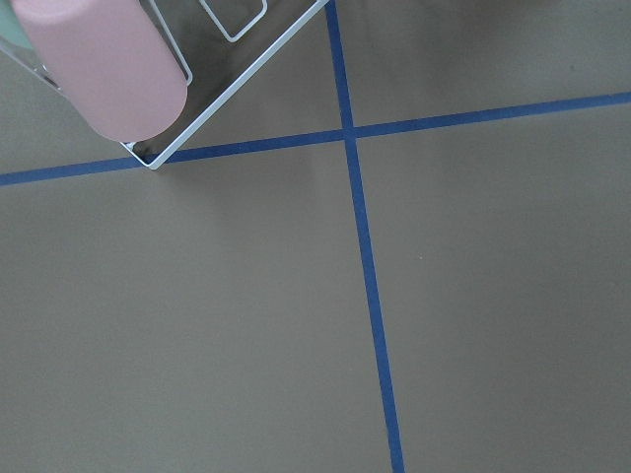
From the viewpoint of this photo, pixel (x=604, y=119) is 402 mm away.
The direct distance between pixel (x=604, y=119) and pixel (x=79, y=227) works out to 467 mm.
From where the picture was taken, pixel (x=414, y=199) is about 397 mm away.
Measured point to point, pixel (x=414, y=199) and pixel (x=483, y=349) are 140 mm apart.
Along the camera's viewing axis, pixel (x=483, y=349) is 389 mm out.
